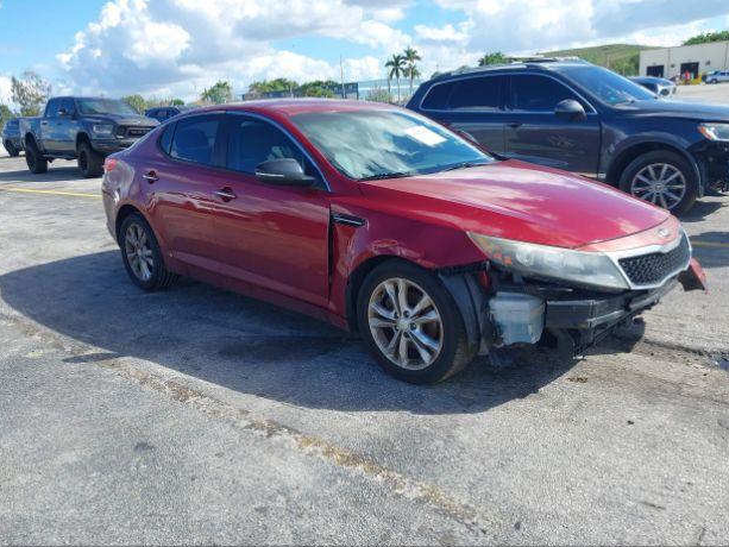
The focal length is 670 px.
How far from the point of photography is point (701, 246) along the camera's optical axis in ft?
21.0

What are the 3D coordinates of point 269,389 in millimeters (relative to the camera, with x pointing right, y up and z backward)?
(-558, -680, -3899)

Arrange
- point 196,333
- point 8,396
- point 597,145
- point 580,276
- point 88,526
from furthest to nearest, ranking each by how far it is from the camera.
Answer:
point 597,145 > point 196,333 > point 8,396 > point 580,276 > point 88,526

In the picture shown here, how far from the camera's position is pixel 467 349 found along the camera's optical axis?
3529 millimetres

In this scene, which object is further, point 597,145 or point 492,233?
point 597,145

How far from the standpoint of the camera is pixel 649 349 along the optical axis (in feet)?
13.7

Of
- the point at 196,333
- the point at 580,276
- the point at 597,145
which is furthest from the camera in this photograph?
the point at 597,145

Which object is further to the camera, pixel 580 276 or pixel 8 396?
pixel 8 396

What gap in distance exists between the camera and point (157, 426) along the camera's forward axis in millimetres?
3522

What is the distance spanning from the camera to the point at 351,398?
3716 millimetres

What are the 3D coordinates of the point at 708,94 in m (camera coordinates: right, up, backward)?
(22.32, 11.63, -43.51)

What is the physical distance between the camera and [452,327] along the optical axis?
11.4ft

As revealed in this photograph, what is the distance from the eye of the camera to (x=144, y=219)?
588 centimetres

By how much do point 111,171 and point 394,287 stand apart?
12.3 feet

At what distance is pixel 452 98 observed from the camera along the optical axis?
29.0ft

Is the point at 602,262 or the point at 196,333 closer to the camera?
the point at 602,262

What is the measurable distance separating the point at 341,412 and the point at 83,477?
4.26 feet

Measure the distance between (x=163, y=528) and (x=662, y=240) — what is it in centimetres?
294

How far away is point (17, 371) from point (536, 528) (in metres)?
3.52

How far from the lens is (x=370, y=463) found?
10.1ft

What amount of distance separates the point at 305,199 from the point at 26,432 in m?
2.06

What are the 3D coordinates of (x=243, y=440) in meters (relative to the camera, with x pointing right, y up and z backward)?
(-0.61, -0.83, -3.32)

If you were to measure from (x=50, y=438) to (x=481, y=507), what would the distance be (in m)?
2.27
